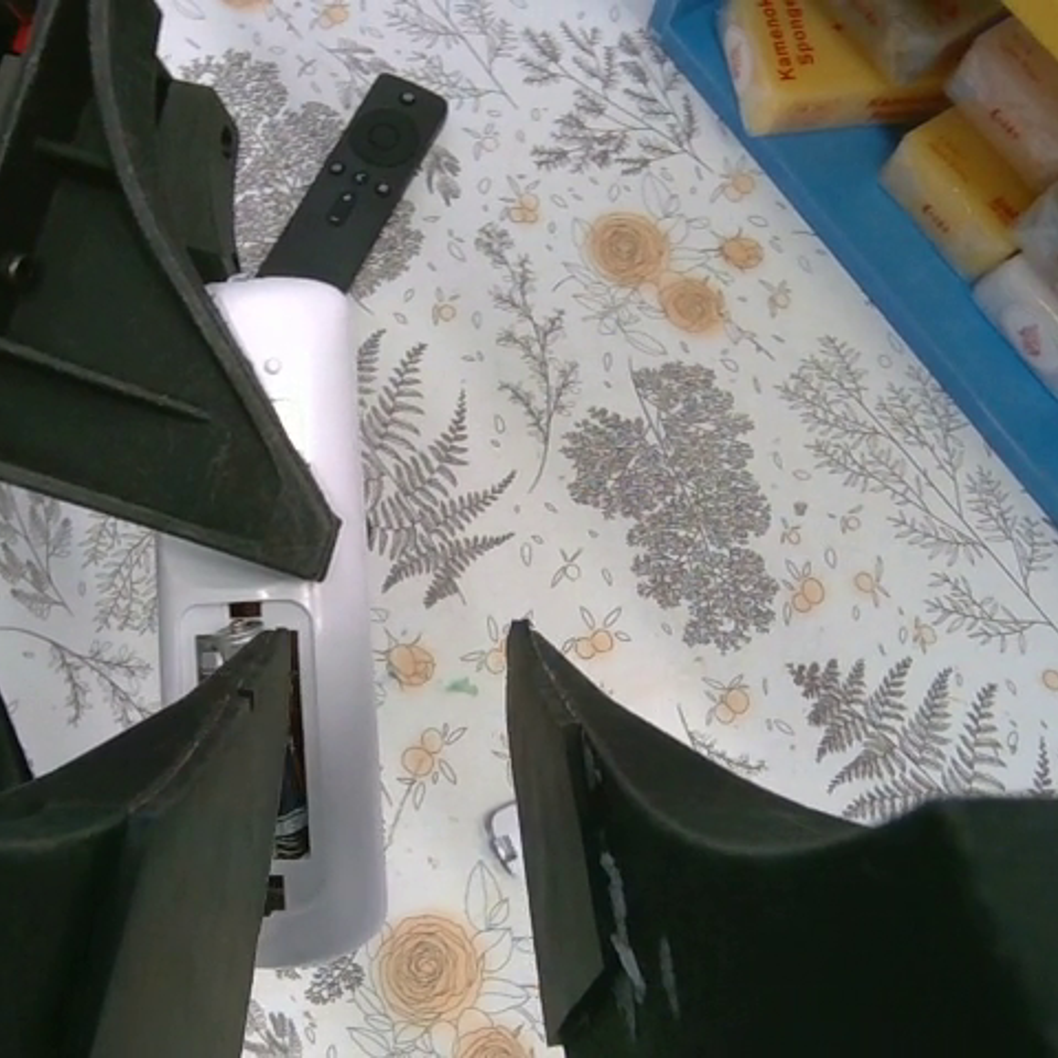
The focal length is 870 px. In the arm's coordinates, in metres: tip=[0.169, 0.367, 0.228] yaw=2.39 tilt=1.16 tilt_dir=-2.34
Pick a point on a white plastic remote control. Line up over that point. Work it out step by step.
White plastic remote control: pixel (289, 325)
Going straight down, the gripper lands at: (388, 731)
Error right in the picture ≈ -0.022 m
Error up in the picture ≈ 0.067 m
Picture right, in the arm's axes = (cos(yaw), sin(yaw)) = (cos(2.39), sin(2.39)) = (-0.731, 0.683)
Picture up, in the arm's axes = (-sin(yaw), cos(yaw)) = (-0.683, -0.731)
Move = error right · picture right + error up · picture up = -0.022 · (-0.731, 0.683) + 0.067 · (-0.683, -0.731) = (-0.030, -0.064) m
New position = tip + move = (0.169, 0.367) + (-0.030, -0.064) = (0.139, 0.303) m
Length of the move = √((-0.030)² + (-0.064)²) = 0.071 m
Lined up to begin with (within 0.02 m)? 0.071 ≥ 0.02, so no
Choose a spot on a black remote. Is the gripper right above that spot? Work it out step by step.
Black remote: pixel (329, 236)
Going straight down, the gripper lands at: (388, 731)
Error right in the picture ≈ -0.028 m
Error up in the picture ≈ 0.217 m
Picture right, in the arm's axes = (cos(yaw), sin(yaw)) = (cos(2.39), sin(2.39)) = (-0.731, 0.683)
Picture up, in the arm's axes = (-sin(yaw), cos(yaw)) = (-0.683, -0.731)
Move = error right · picture right + error up · picture up = -0.028 · (-0.731, 0.683) + 0.217 · (-0.683, -0.731) = (-0.128, -0.178) m
New position = tip + move = (0.169, 0.367) + (-0.128, -0.178) = (0.041, 0.189) m
Length of the move = √((-0.128)² + (-0.178)²) = 0.219 m
Lined up (within 0.02 m)? 0.219 ≥ 0.02, so no
